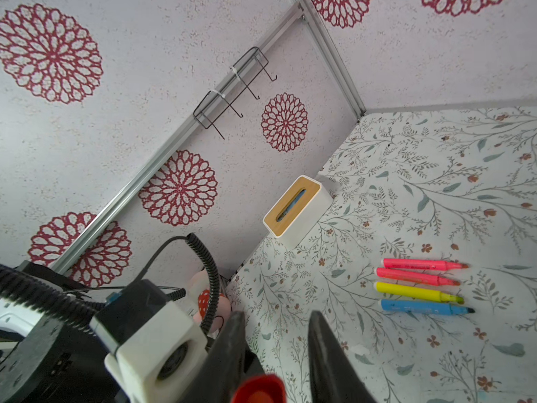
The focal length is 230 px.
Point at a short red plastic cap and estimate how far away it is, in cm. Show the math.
Position in the image: (261, 389)
Edges: (238, 388), (284, 388)
Size in the image = 284 - 238 = 46 px
Actual size ≈ 1.5 cm
Distance = focal length · actual size / size in the image = 230 · 1.5 / 46 = 7.5 cm
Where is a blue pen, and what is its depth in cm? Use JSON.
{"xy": [426, 307], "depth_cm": 33.1}
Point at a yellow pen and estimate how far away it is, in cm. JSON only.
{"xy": [385, 288], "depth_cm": 38.3}
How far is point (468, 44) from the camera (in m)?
0.459
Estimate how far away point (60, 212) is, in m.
0.541
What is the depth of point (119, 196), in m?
0.564
